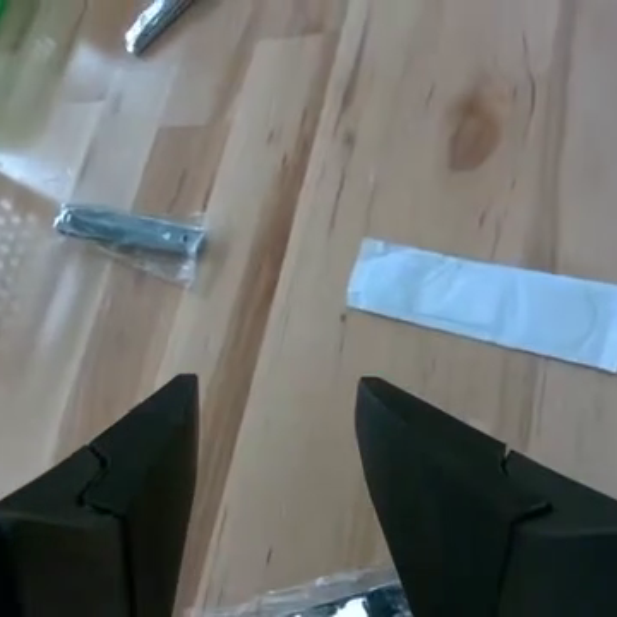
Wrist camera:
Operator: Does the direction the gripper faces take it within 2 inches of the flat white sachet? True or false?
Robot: false
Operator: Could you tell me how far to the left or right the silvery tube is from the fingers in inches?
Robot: left: 2.2 inches
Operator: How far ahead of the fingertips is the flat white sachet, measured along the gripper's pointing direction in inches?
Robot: 3.3 inches
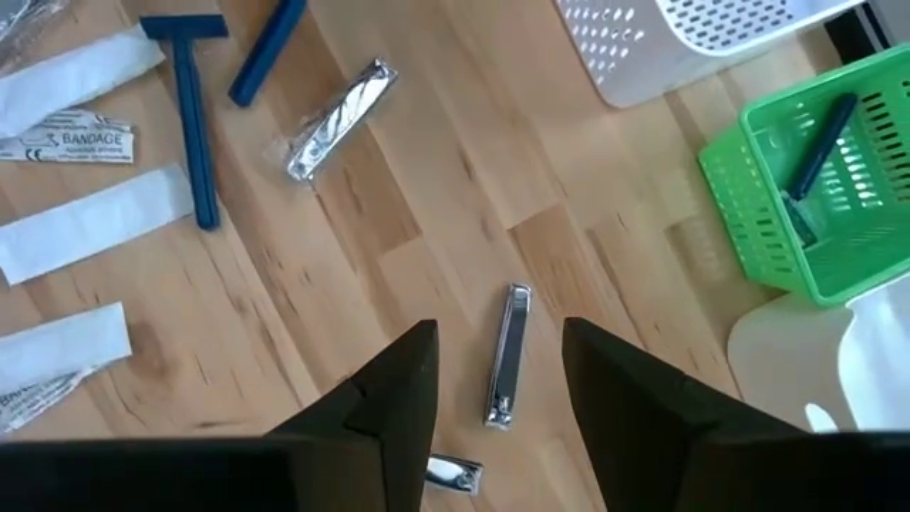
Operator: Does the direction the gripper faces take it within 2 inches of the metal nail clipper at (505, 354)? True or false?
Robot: false
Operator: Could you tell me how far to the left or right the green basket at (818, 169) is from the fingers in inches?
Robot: right: 8.7 inches
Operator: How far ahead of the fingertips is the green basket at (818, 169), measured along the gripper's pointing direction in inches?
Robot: 8.0 inches
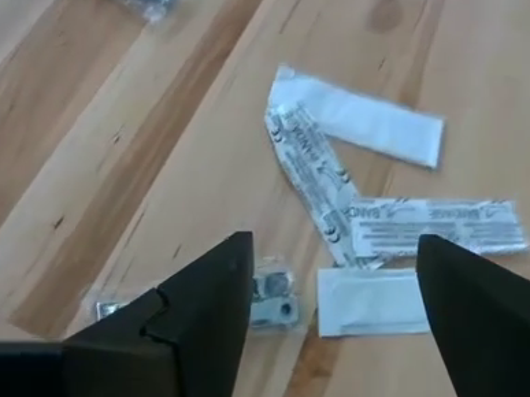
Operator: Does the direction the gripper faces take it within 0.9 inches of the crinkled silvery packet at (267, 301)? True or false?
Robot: false
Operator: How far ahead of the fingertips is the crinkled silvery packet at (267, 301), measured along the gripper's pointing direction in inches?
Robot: 2.3 inches
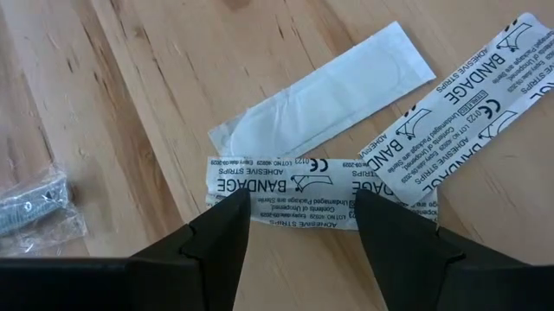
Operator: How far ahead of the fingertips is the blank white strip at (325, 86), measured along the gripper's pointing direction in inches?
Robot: 0.9 inches
